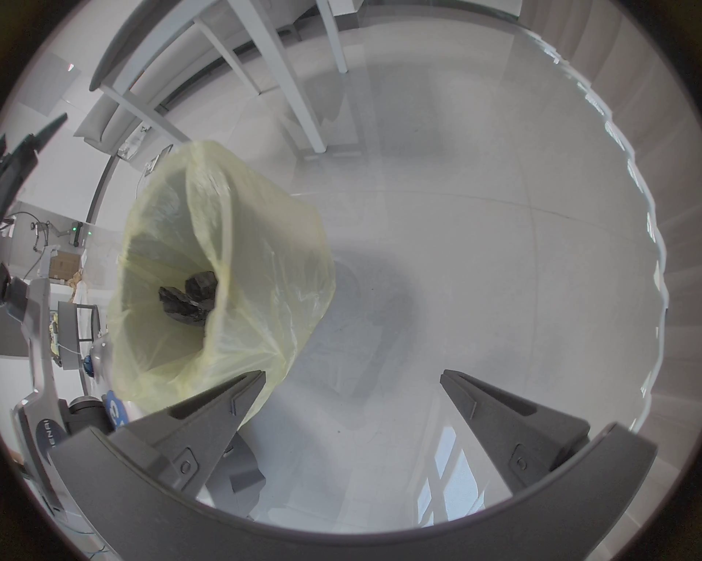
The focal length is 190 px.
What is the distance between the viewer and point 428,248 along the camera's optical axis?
1.000ft

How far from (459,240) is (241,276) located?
32.4 cm

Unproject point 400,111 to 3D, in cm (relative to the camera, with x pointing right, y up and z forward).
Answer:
(11.7, 39.9, 34.6)

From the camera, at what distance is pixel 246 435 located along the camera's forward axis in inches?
13.29

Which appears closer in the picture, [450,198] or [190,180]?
[190,180]

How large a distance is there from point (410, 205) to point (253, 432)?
1.933 ft

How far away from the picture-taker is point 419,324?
0.296 m

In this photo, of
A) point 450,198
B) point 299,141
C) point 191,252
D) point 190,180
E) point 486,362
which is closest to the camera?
point 190,180

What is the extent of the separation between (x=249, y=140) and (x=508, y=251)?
2.297ft

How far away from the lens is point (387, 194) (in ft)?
1.083

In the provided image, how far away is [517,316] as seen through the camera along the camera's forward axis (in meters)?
0.259

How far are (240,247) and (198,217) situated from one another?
0.033 metres

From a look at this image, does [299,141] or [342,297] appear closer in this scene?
[342,297]

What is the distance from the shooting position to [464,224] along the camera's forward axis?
0.969 ft

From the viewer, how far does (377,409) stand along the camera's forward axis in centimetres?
29.2

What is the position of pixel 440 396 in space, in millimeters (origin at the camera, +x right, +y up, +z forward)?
(152, -196, 273)

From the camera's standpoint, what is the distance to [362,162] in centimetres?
34.9

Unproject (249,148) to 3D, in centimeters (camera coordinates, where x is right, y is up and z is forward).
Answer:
(-28.5, 37.7, 43.0)

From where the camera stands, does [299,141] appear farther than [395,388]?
Yes

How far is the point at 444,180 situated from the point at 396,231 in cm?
14.2

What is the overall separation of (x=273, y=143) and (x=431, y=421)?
714mm

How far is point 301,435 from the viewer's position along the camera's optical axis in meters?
0.313

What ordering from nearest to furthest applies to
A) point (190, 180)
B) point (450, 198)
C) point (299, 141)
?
point (190, 180)
point (450, 198)
point (299, 141)
